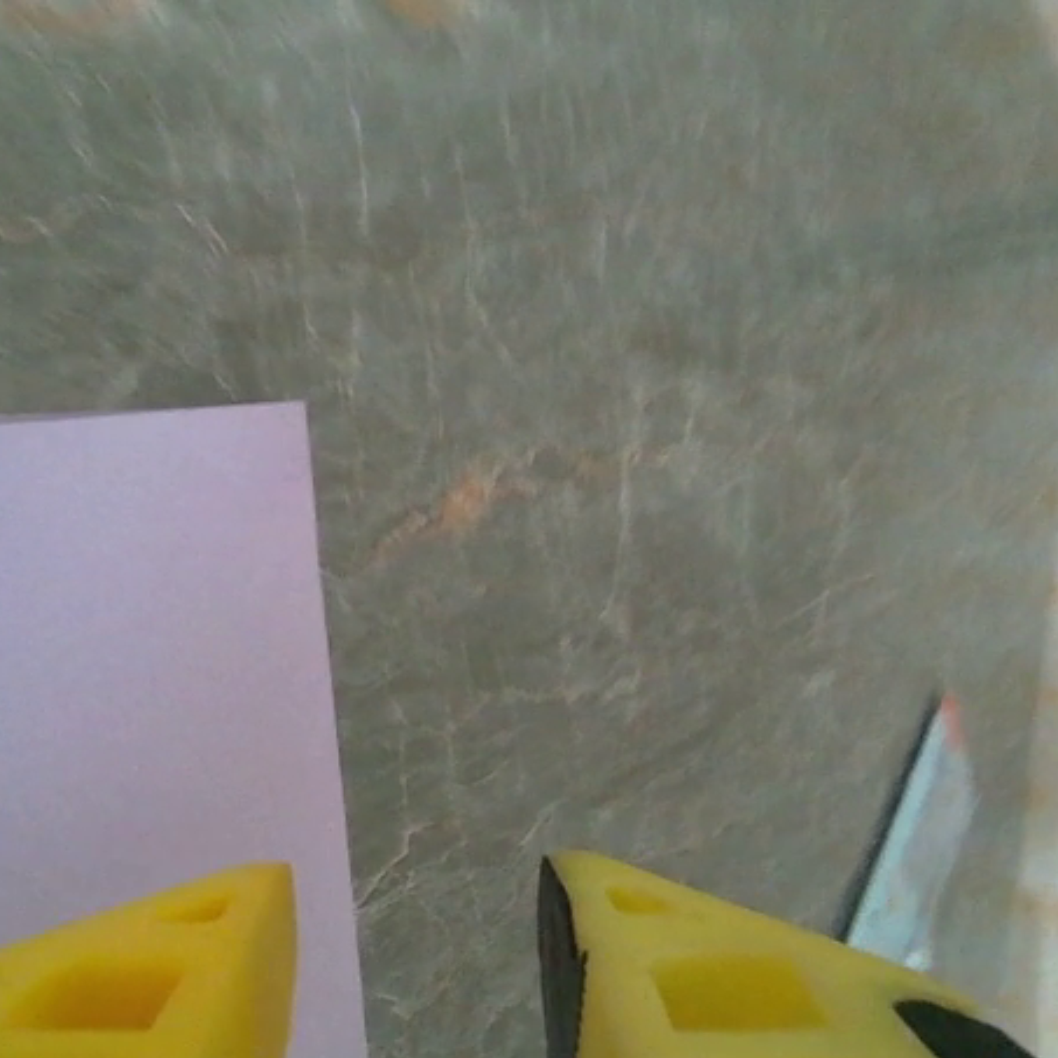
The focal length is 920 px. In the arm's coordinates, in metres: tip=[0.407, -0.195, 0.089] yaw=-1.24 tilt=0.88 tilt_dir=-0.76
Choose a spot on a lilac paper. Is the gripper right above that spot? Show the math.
Lilac paper: pixel (1, 671)
Going straight down, the gripper lands at: (82, 762)
Gap right in the image ≈ -0.011 m
Gap up in the image ≈ 0.017 m
Image right, in the arm's axes = (cos(yaw), sin(yaw)) = (cos(-1.24), sin(-1.24)) = (0.325, -0.946)
Image up, in the arm's axes = (-sin(yaw), cos(yaw)) = (0.946, 0.325)
Move = gap right × image right + gap up × image up = -0.011 × (0.325, -0.946) + 0.017 × (0.946, 0.325) = (0.013, 0.016) m
New position = tip + move = (0.407, -0.195) + (0.013, 0.016) = (0.420, -0.179) m
Length of the move = √(0.013² + 0.016²) = 0.021 m
Lined up (within 0.02 m)? 0.021 ≥ 0.02, so no
